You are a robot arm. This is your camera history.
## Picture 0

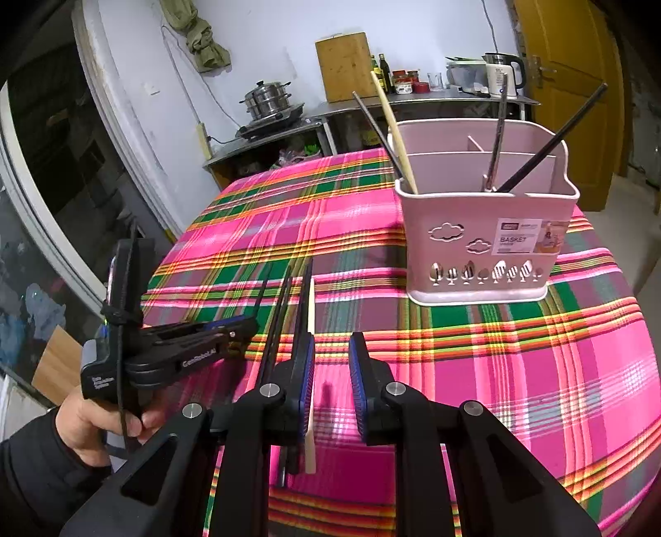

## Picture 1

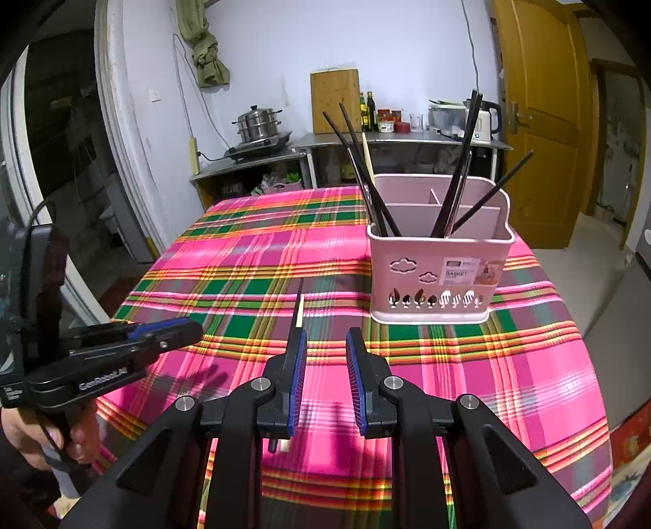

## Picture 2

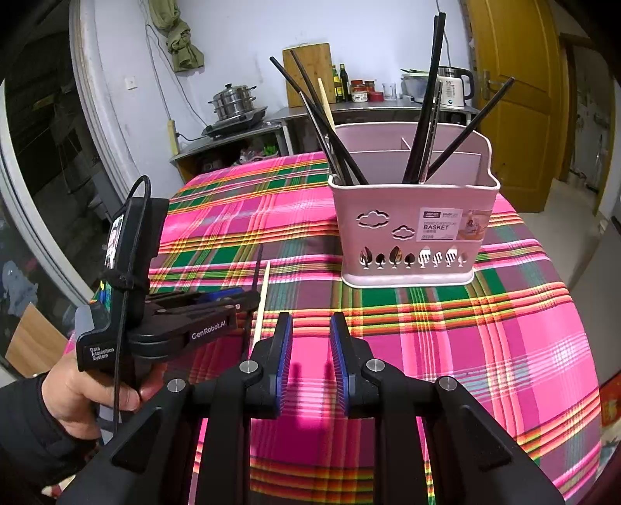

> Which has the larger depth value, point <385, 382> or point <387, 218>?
Point <387, 218>
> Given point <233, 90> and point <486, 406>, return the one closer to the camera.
Point <486, 406>
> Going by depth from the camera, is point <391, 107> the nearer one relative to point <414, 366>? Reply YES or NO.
NO
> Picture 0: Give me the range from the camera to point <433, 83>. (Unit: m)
1.052 metres
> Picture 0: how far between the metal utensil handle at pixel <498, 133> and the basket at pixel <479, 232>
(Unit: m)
0.072 metres
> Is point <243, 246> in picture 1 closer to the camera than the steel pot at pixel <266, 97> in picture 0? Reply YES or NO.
YES
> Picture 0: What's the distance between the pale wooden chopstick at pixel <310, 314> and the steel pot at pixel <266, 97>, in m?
1.359 metres
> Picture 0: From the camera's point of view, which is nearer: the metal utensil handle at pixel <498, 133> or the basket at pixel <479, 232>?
The metal utensil handle
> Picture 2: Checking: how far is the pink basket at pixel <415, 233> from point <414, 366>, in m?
0.111 metres
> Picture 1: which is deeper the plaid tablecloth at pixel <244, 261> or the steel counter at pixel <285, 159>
The steel counter
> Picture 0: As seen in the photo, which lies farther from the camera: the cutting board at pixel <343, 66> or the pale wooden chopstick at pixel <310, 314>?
The cutting board
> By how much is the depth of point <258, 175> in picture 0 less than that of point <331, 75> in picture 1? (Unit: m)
0.567 metres
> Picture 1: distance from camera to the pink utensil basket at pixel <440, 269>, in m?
0.222 metres
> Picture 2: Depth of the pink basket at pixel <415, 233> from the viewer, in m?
0.188 metres
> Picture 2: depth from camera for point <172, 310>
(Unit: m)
0.153 metres
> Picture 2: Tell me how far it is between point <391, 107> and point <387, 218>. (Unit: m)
1.135 metres
